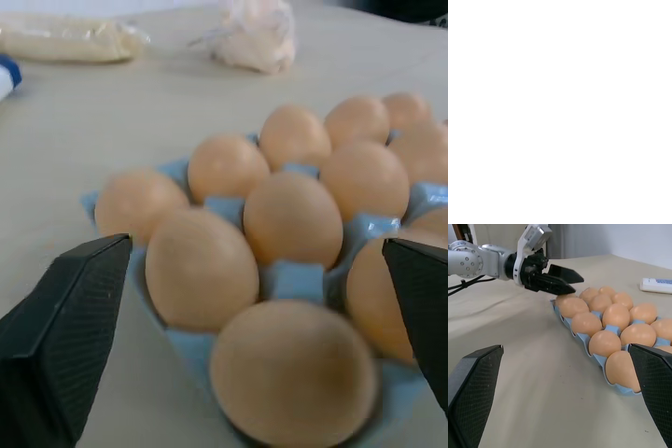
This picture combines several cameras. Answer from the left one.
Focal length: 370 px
Query: how far is the eggs at (291, 216) from the spot at pixel (78, 43) in real life
Result: Around 15.2 inches
Query: how far is the spot at pixel (62, 261) from the spot at pixel (271, 229) in real life
Result: Around 3.2 inches
Query: how far is the spot at pixel (231, 282) from the spot at pixel (196, 335) in real life
Result: Around 0.8 inches
Query: how far is the spot at pixel (301, 367) from the spot at pixel (243, 291) in real life
Result: Around 1.4 inches
Query: Estimate how far from the lens the eggs at (291, 216) is.
Result: Around 5.5 inches
Query: How far does the camera sit from the spot at pixel (78, 43)?
Result: Around 16.2 inches
Query: which one closer to camera, the spot at pixel (271, 229) or the spot at pixel (196, 335)?
Result: The spot at pixel (196, 335)
Query: Can you see whether the spot at pixel (62, 261) or the spot at pixel (243, 291) is farther from the camera?
Result: The spot at pixel (243, 291)
